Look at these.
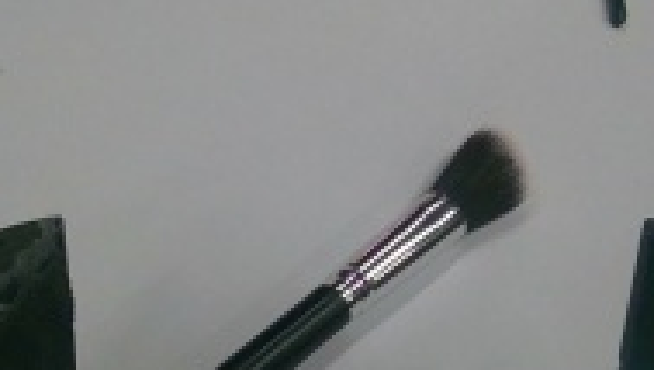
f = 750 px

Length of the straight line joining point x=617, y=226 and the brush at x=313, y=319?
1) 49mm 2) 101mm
2)
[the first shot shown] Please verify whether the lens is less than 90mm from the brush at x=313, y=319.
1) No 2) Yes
1)
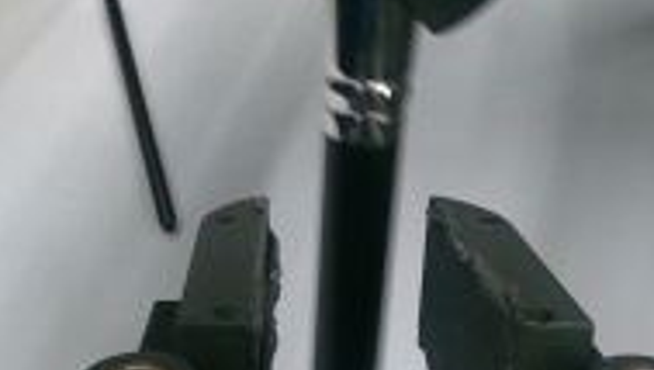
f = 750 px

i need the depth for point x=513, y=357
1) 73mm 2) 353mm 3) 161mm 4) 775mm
1)
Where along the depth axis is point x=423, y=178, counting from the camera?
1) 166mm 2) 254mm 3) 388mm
2)
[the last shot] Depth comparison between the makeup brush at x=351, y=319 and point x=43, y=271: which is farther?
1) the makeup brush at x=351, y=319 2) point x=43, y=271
2)
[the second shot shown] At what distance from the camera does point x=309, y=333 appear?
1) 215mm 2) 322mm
1)
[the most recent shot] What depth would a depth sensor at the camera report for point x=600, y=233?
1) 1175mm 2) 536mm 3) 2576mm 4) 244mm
4)
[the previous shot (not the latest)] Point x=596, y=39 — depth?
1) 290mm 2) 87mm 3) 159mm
1)
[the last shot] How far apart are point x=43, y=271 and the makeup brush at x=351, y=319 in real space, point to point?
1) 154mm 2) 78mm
1)
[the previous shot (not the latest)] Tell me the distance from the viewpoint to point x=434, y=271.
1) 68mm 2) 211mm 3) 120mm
2)
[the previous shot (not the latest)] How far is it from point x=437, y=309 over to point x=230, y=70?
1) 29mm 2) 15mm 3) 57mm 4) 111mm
4)
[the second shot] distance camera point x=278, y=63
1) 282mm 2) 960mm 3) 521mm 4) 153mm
1)
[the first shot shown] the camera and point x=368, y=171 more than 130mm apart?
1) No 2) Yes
2)
